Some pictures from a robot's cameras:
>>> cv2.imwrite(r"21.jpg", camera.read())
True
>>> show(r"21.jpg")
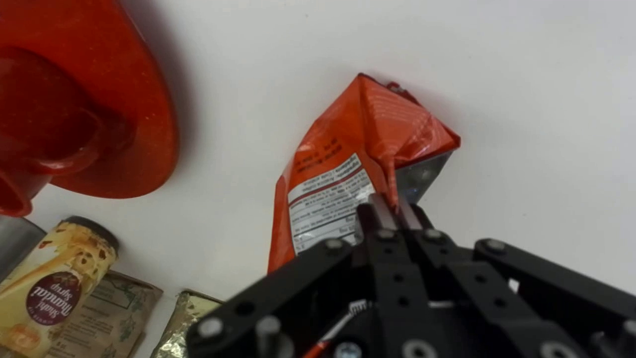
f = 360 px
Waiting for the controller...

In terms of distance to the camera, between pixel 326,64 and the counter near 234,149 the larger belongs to the counter near 234,149.
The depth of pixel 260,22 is 7.7 inches.
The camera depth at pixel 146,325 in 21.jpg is 20.7 inches.
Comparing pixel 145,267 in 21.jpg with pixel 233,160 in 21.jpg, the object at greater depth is pixel 145,267 in 21.jpg.
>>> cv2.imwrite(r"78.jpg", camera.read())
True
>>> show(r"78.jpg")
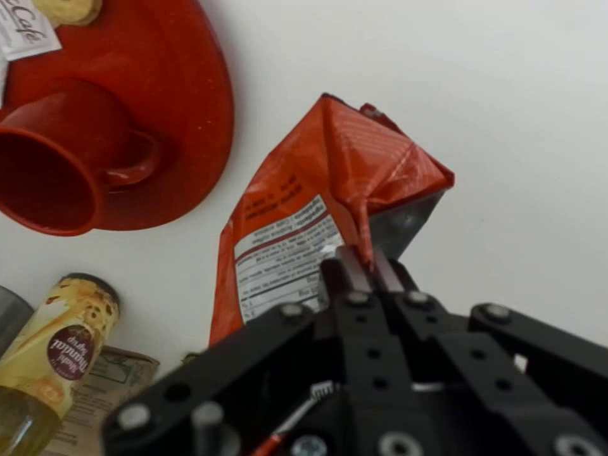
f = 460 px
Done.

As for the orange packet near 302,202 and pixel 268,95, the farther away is pixel 268,95.
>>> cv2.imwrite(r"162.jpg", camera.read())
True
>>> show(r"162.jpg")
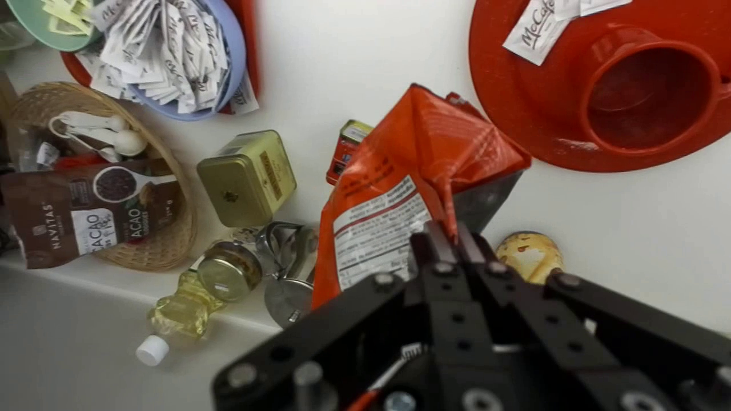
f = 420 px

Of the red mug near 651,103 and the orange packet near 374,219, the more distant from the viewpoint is the red mug.
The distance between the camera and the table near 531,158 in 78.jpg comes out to 13.2 inches.
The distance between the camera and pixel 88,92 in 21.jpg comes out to 10.1 inches.
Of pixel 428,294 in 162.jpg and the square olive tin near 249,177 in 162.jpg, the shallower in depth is pixel 428,294 in 162.jpg.
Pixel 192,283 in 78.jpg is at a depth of 18.7 inches.
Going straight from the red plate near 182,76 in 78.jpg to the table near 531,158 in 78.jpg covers 9.7 inches.
